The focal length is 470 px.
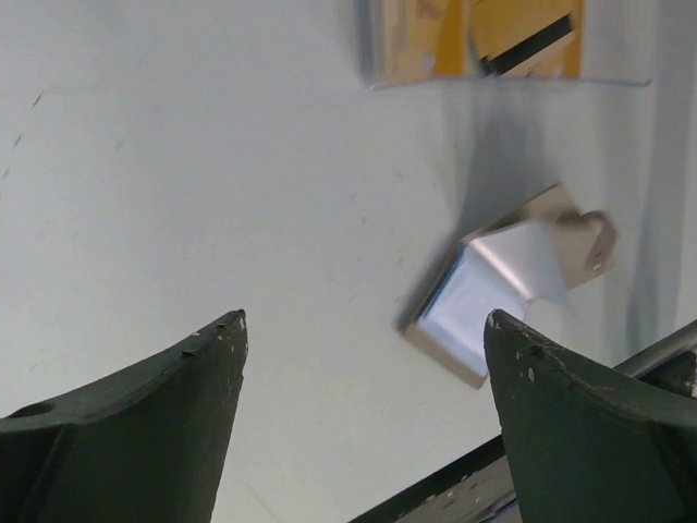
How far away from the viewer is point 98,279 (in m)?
0.233

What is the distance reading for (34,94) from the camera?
206 mm

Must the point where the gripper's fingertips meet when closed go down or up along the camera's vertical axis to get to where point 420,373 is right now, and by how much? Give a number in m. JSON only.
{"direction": "down", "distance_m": 0.064}

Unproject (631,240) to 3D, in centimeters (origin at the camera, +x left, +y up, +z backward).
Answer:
(-27.9, 2.1, -44.7)

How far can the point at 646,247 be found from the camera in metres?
0.463

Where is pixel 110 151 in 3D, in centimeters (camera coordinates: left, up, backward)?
(11.2, 5.2, -22.4)

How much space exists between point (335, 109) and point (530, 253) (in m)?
0.167

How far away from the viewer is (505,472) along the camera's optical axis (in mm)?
420

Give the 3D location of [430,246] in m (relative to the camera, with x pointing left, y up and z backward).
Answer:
(-0.058, 0.010, -0.328)

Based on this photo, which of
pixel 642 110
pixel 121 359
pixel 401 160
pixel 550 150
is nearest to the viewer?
pixel 121 359

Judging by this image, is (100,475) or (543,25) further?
(543,25)

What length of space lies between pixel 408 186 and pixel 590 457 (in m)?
0.247

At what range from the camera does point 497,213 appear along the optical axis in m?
0.353

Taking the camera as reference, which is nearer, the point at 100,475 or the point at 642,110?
the point at 100,475

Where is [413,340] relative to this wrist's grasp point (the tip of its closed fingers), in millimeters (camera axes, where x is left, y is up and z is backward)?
(-41, -37, -183)

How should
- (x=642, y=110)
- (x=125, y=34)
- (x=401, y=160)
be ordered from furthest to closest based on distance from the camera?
(x=642, y=110) > (x=401, y=160) > (x=125, y=34)

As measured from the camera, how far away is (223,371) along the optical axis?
126 mm

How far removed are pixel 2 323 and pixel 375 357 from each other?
0.209 m

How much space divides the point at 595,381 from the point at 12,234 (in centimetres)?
23.6

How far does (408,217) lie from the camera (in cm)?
31.4

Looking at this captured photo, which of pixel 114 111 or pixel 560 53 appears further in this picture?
pixel 560 53

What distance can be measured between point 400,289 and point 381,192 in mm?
69

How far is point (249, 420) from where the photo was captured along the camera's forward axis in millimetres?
288

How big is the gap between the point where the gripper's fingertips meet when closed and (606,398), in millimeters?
81

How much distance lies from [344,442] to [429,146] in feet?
0.694

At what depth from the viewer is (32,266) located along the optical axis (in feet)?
0.719

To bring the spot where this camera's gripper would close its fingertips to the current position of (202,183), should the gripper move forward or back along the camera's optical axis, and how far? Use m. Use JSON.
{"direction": "forward", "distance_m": 0.097}
